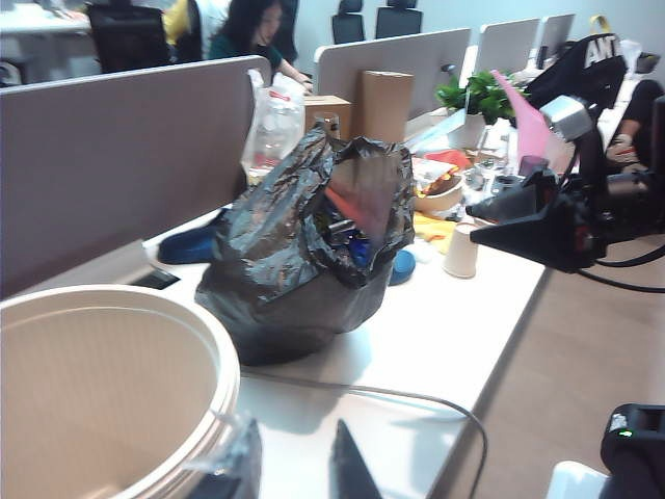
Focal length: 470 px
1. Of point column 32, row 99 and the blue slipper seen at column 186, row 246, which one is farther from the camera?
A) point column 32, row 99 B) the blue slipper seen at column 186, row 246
B
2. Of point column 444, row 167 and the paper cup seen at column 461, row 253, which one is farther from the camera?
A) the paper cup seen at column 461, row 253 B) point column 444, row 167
B
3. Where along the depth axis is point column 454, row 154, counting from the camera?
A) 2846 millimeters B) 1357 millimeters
B
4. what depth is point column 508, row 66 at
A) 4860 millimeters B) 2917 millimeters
B
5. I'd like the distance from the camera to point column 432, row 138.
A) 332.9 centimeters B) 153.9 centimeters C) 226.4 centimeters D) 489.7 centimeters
B
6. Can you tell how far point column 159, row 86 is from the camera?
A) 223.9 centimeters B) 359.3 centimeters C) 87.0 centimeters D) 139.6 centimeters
C
